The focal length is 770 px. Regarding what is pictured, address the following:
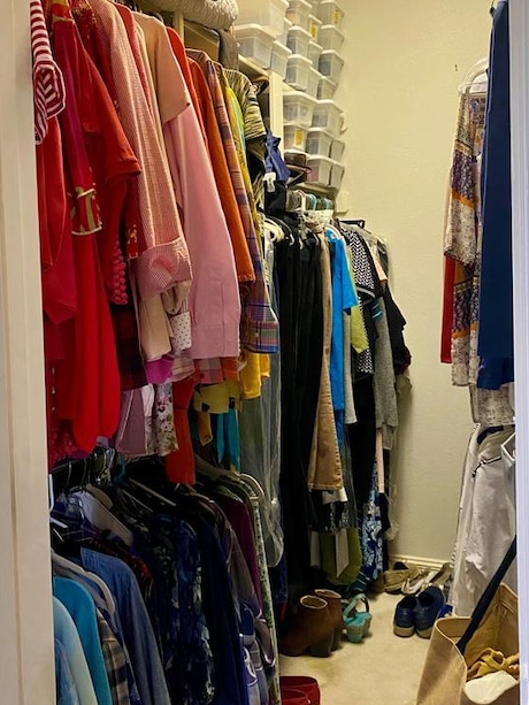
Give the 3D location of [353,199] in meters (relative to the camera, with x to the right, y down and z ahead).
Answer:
(0.42, -0.72, 3.60)

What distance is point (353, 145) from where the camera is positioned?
358cm

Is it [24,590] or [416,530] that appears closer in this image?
[24,590]

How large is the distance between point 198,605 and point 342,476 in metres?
1.24

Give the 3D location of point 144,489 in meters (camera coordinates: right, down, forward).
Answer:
(-0.28, 0.32, 1.83)

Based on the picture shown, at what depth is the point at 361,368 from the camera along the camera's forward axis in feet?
10.2

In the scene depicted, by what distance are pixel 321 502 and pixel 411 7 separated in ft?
7.21

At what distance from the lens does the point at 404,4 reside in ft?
11.2

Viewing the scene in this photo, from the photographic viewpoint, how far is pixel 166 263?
4.40ft

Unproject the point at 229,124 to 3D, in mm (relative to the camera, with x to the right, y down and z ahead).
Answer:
(-80, -517, 1720)

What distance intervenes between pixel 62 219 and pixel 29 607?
1.84ft

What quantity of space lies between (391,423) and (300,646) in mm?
984

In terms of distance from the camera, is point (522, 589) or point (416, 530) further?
point (416, 530)

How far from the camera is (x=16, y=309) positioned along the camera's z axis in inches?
39.4

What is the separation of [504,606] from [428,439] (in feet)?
7.37

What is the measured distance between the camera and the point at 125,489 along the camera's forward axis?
180cm

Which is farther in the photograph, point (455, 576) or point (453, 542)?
point (453, 542)

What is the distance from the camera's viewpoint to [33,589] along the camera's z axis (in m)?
1.04

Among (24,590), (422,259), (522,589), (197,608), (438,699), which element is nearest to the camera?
(522,589)

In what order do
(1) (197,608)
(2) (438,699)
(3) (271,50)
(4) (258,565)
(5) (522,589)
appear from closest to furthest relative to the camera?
(5) (522,589)
(2) (438,699)
(1) (197,608)
(4) (258,565)
(3) (271,50)

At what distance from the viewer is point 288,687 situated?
253 centimetres

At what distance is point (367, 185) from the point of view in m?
3.57

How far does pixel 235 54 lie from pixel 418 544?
2364mm
